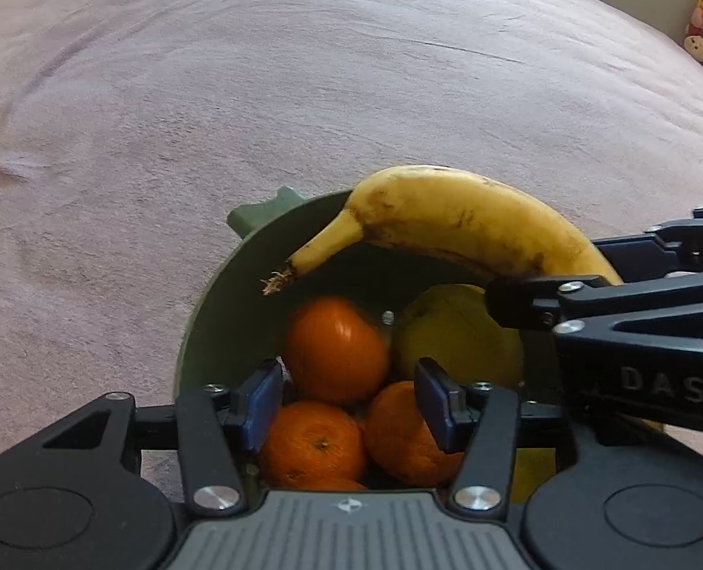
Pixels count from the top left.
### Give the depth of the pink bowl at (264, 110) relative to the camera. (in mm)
I can't spot any pink bowl.

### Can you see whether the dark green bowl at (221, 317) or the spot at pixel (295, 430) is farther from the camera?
The spot at pixel (295, 430)

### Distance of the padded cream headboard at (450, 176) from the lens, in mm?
I'd need a view that shows the padded cream headboard, and this one doesn't.

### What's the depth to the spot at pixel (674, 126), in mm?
531 millimetres

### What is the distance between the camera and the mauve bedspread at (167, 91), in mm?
347 millimetres

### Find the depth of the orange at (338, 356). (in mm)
166 millimetres

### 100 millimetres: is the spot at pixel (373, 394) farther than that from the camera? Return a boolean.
True

